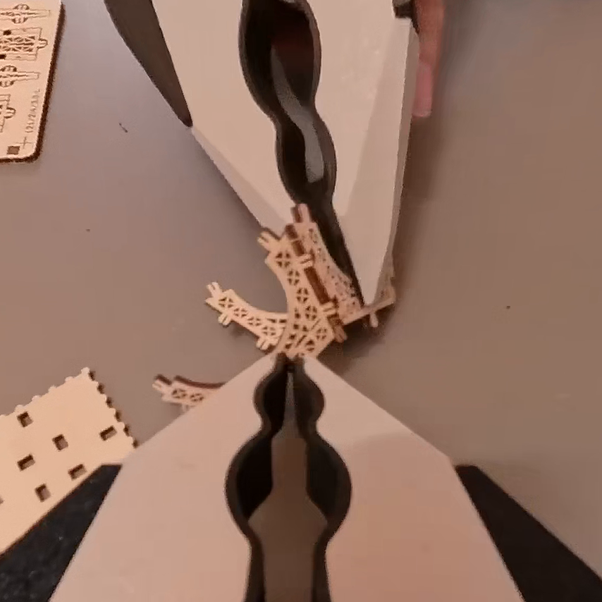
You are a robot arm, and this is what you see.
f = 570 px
Of the two, the surface at (566, 585) and the flat arch at pixel (260, 322), the farther is the flat arch at pixel (260, 322).
The surface at (37, 16) is at a depth of 26 centimetres.
From where the picture was taken, the surface at (48, 524) is about 8 centimetres away.
In camera coordinates, the surface at (290, 240) has a depth of 15 centimetres.
